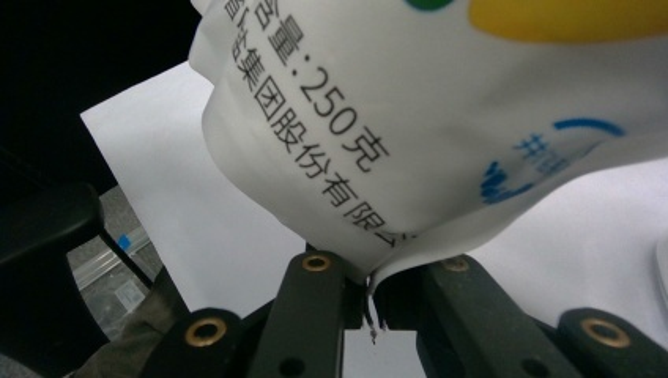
Say the depth of the point at [35, 243]. In inches, please. -> 11.2
Estimate, in the real 3D scene, the distance from the point at [326, 191] to the point at [129, 358]. In inches, please. -> 11.5
At what distance from the camera does the point at [129, 358] appear in inches? -> 10.7
Out of the point at [375, 230] and the point at [665, 174], which is closer in? -> point at [375, 230]
Say how far the point at [35, 243] is from the point at [665, 174]. In inches, please. -> 16.7
Give the depth of the point at [35, 285] relative to the camera. In inches, please. -> 12.0
Length of the straight line joining the point at [123, 98] and the point at [375, 230] in inches? -> 14.2
